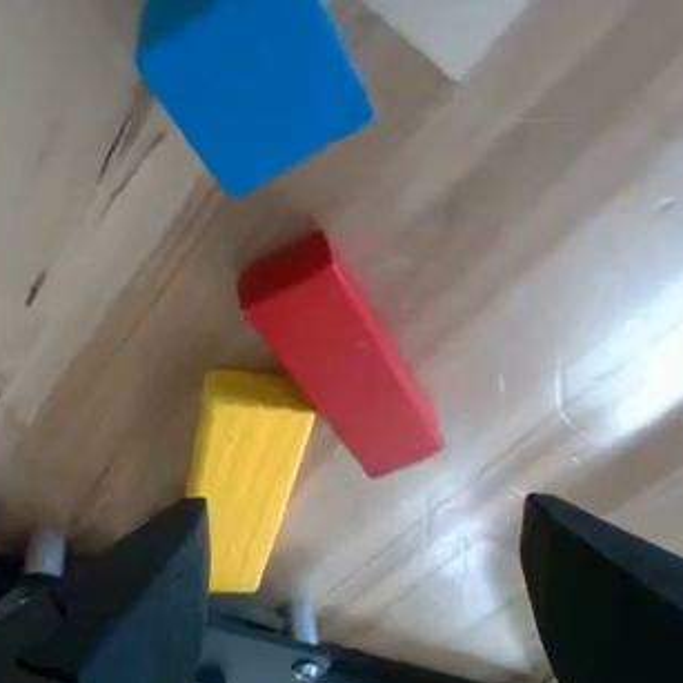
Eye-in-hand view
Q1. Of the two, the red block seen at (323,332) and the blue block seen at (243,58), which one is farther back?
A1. The red block

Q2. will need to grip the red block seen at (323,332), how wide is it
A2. 1.0 inches

